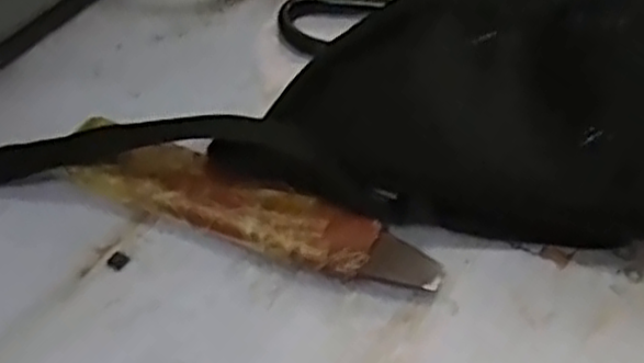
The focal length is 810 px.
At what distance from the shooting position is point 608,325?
335 mm

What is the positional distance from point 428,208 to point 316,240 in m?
0.054

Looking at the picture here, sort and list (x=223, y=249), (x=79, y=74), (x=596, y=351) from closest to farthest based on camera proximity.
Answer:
1. (x=596, y=351)
2. (x=223, y=249)
3. (x=79, y=74)

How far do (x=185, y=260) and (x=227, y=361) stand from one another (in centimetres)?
5.6

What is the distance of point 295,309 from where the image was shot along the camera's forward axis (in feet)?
1.124

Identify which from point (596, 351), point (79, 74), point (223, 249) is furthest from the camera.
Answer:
point (79, 74)

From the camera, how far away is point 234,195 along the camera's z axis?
36.1 cm

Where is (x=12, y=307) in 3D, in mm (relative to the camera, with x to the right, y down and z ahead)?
(-131, 53, 347)

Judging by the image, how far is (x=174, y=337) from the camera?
0.335 m

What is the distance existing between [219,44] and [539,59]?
187 millimetres

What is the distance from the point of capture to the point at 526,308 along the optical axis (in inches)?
13.47

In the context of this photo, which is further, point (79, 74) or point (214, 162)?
point (79, 74)

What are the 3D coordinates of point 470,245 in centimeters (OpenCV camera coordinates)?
(6.6, 2.8, 36.1)

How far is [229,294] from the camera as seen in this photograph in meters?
0.349

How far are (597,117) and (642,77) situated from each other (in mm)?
26

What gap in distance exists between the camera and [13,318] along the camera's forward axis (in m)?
0.344

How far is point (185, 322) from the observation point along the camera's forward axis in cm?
34.0

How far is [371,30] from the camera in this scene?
383 mm

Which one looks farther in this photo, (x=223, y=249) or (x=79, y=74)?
(x=79, y=74)

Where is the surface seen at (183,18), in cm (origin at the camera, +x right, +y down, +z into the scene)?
(-8.1, -9.6, 48.0)

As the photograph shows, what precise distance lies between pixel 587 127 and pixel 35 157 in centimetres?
25.5

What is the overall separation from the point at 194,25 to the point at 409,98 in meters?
0.160

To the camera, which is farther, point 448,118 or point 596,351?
point 448,118
